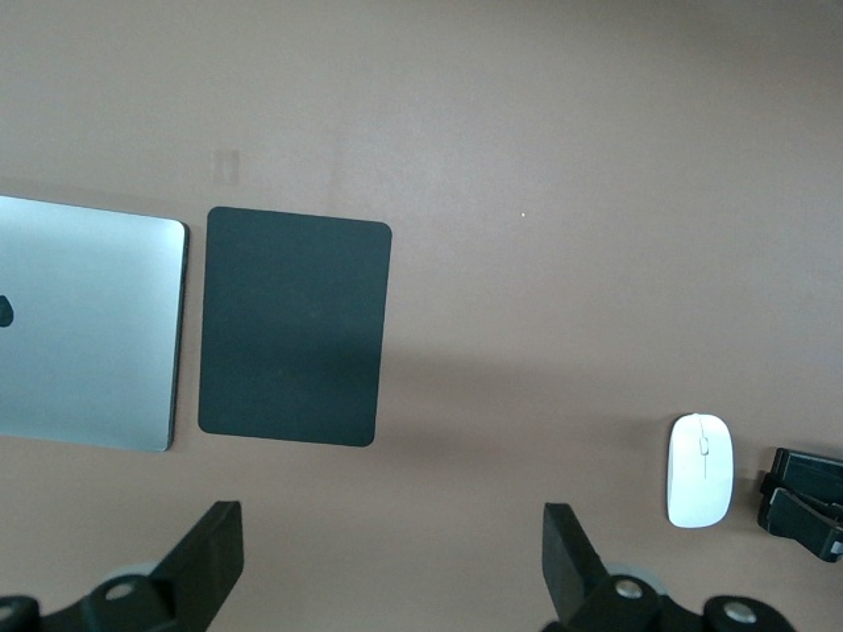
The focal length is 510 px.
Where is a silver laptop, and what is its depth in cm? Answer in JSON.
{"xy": [92, 279], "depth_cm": 43.9}
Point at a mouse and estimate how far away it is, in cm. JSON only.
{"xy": [701, 461], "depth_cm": 46.9}
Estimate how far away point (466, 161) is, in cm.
44.8
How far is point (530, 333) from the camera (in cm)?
46.8
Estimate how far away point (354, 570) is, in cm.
48.9
